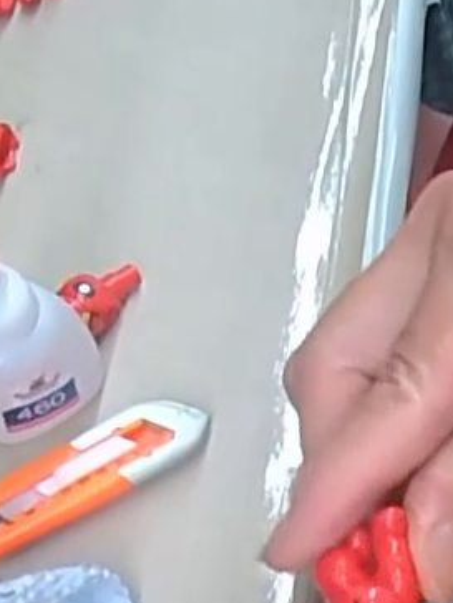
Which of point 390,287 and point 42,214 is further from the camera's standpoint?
point 42,214

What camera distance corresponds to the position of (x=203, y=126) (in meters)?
0.312

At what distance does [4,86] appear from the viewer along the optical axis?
12.65 inches

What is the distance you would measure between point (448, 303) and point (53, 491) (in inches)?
4.52

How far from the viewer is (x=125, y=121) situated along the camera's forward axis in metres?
0.315

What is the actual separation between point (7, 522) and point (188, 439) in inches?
1.92

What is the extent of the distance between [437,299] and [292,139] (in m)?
0.126

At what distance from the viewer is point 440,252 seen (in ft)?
0.653

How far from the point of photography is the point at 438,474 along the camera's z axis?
19.6 cm

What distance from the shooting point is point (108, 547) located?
259mm

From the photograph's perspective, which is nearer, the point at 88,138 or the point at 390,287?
the point at 390,287

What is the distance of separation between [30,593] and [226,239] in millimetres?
113

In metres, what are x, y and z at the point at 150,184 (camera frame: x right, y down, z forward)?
(-0.023, -0.035, 0.304)

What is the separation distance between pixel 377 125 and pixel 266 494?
0.393ft

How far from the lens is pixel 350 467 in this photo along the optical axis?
19.3 cm

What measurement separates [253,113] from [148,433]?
11.0cm

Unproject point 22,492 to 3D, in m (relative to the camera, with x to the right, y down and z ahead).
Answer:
(-0.051, 0.047, 0.257)

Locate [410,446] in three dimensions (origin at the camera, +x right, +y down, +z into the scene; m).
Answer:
(0.034, 0.027, 0.192)

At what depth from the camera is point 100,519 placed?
261mm

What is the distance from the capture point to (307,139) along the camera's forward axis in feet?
1.017
